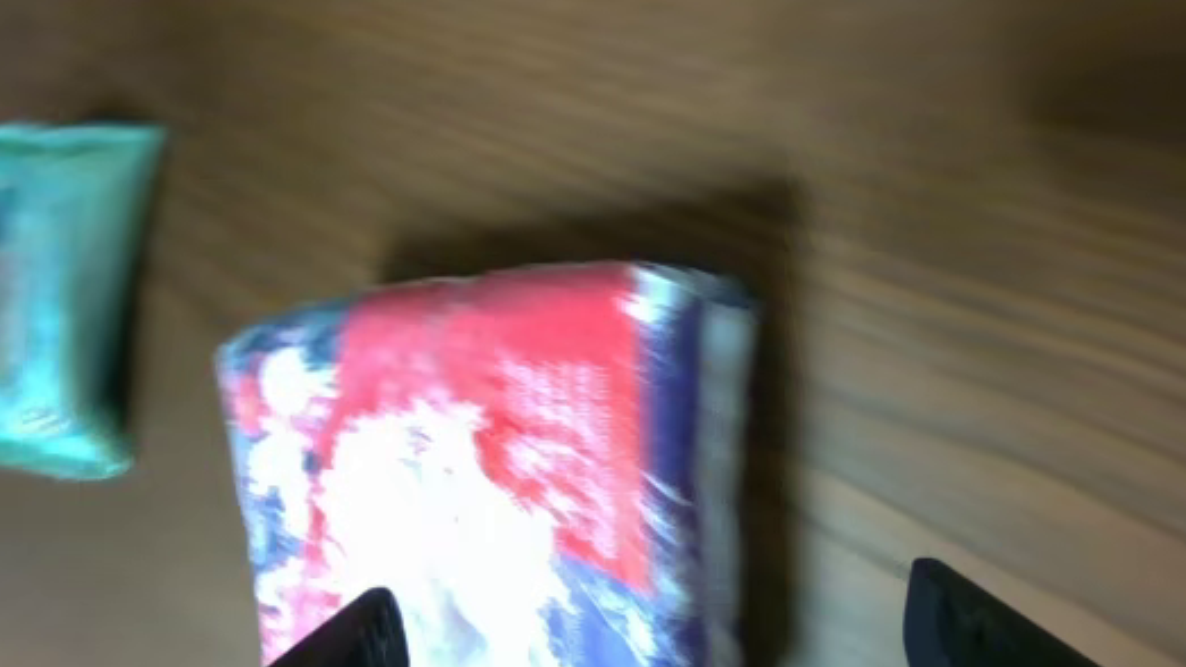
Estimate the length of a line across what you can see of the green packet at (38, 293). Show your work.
Real span ≈ 11.8 cm
Opposite edges: (38, 125), (38, 473)
Span in pixels = 473 − 125 = 348 px
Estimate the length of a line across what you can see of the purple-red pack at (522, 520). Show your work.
Real span ≈ 12.1 cm
Opposite edges: (246, 520), (733, 520)
Span in pixels = 733 − 246 = 487 px
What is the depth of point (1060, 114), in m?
0.164
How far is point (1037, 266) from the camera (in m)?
0.169
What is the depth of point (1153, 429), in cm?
16.5
